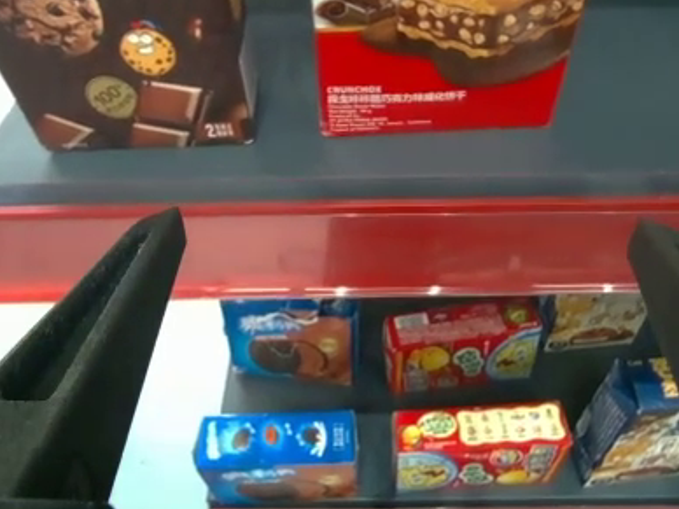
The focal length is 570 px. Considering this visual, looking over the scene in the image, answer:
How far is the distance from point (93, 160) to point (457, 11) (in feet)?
0.492

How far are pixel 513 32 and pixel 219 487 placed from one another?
1.395 ft

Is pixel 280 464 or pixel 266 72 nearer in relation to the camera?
pixel 266 72

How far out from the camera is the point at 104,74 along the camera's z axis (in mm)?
210

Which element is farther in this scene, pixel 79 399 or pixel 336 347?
pixel 336 347

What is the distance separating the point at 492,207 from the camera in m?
0.213

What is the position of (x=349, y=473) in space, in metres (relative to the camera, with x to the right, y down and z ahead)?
(0.008, 0.180, 0.465)

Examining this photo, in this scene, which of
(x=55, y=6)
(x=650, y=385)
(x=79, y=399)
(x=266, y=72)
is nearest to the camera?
(x=79, y=399)

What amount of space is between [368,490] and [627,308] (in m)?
0.302

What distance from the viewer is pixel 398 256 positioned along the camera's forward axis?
0.729 ft

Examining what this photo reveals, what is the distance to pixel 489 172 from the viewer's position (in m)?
0.219

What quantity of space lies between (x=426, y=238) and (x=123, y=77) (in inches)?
4.96

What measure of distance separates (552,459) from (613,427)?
61 millimetres

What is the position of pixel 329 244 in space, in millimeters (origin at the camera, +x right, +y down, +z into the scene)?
(-4, -4, 221)

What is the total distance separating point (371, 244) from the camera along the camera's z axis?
0.724 ft

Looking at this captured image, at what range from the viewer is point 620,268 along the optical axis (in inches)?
8.76

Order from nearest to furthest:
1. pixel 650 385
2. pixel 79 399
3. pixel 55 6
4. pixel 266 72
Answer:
pixel 79 399 < pixel 55 6 < pixel 266 72 < pixel 650 385

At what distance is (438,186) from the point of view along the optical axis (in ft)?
0.718

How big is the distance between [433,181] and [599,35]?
13.9 centimetres

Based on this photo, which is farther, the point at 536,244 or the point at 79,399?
the point at 536,244

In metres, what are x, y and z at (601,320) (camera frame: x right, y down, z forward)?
(0.259, 0.066, 0.557)

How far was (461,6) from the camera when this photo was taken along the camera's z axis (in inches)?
7.70

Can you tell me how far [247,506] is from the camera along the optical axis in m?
0.505
